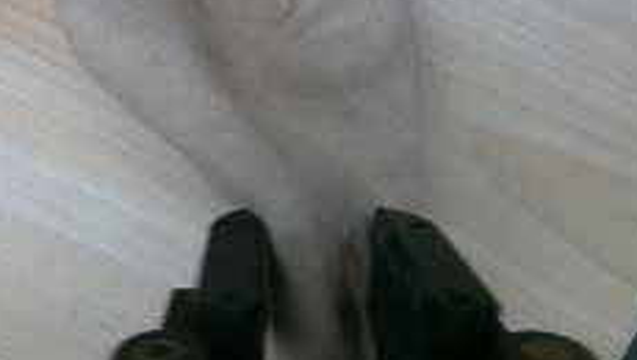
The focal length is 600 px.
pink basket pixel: Pink basket not found
closer one (the beige ribbed sock near [258, 56], the surface at [137, 236]): beige ribbed sock near [258, 56]
the surface at [563, 234] camera distance (centimetres): 15.2
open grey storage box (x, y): Not visible
nearer of the surface at [78, 117] and the surface at [386, 40]: surface at [386, 40]
